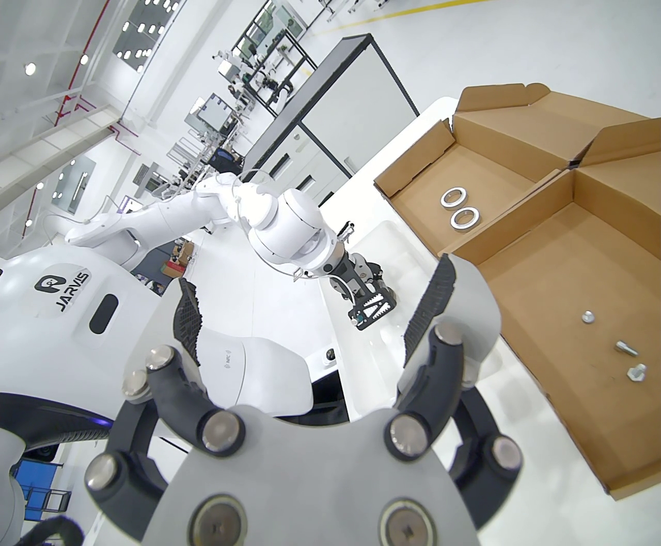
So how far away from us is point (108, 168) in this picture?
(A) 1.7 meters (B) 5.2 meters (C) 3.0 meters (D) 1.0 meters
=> (B) 5.2 meters
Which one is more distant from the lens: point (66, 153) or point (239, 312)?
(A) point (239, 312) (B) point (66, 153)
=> (B) point (66, 153)
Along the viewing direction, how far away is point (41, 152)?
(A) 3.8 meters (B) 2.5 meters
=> (A) 3.8 meters
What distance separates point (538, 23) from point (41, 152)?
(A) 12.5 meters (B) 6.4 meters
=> (B) 6.4 meters
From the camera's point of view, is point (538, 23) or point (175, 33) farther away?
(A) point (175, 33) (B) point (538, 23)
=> (A) point (175, 33)
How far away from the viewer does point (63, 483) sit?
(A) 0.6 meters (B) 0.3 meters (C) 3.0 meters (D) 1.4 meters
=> (C) 3.0 meters
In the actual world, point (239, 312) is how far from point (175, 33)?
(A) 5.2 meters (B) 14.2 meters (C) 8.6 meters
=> (A) 5.2 meters
